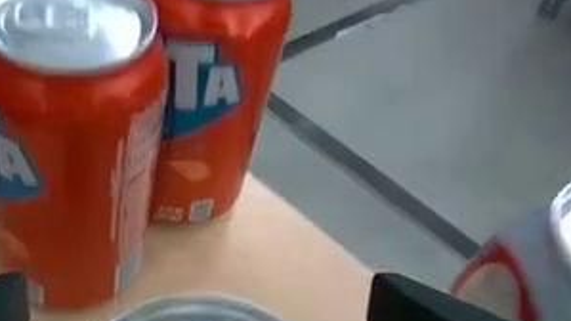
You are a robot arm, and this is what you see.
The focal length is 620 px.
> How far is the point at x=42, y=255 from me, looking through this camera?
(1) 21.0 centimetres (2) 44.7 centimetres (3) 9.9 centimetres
1
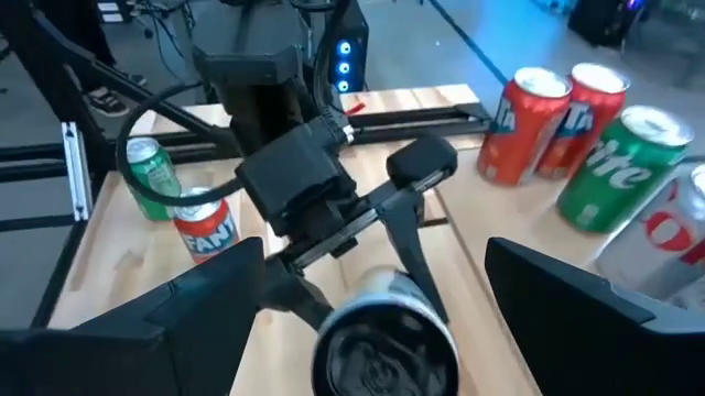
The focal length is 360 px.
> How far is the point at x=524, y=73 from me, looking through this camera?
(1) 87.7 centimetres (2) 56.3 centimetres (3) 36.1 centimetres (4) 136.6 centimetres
3
